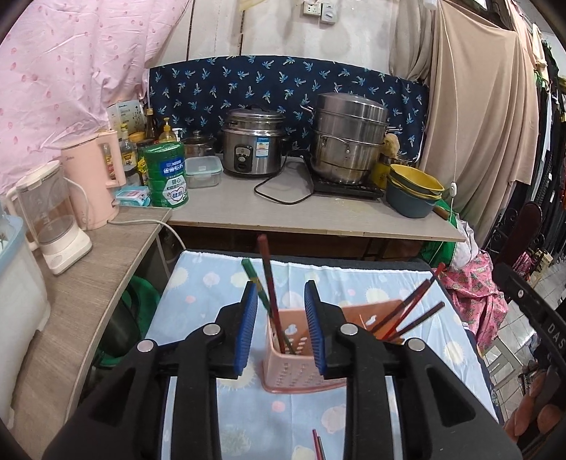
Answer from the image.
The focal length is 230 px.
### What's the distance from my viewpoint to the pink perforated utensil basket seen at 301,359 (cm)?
Approximately 19.7cm.

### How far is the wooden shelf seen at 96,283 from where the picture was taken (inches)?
Approximately 12.8in.

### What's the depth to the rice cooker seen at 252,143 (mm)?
Approximately 766mm.

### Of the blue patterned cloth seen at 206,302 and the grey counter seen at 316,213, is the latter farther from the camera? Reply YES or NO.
YES.

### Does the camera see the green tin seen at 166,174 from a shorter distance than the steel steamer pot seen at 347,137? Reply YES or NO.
YES.

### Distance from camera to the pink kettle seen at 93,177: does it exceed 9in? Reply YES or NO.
YES.

